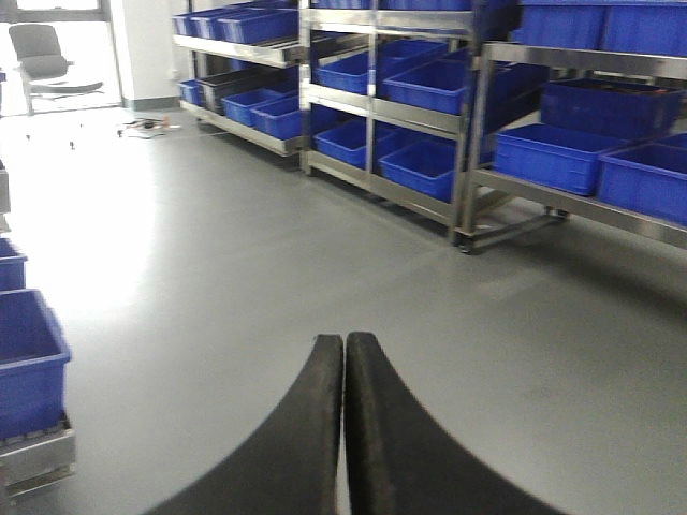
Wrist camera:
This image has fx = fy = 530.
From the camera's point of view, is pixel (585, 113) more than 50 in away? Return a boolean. True
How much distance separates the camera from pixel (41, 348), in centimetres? 128.5 cm.
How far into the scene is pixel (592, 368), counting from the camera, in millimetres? 1653 mm.
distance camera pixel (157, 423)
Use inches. 55.6 in.
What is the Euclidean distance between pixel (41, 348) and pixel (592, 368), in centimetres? 154.2 cm.
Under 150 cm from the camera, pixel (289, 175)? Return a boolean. False
